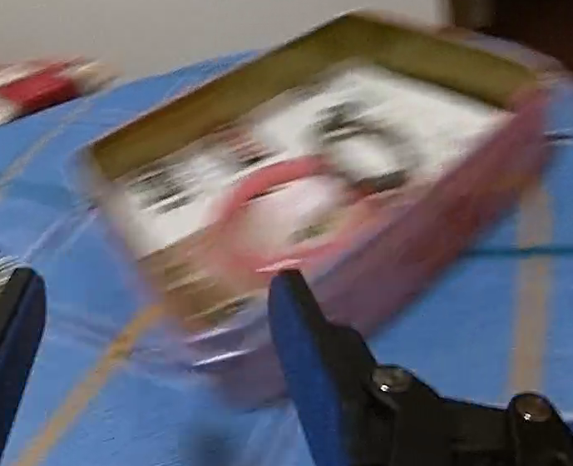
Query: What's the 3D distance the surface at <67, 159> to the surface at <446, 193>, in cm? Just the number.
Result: 25
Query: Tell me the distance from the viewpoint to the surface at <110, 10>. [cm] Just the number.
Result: 137
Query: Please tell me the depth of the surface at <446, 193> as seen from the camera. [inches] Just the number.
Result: 8
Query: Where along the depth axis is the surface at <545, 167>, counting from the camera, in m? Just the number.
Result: 0.24
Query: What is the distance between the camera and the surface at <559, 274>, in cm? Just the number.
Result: 19
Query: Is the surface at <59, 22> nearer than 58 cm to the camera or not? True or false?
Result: False.
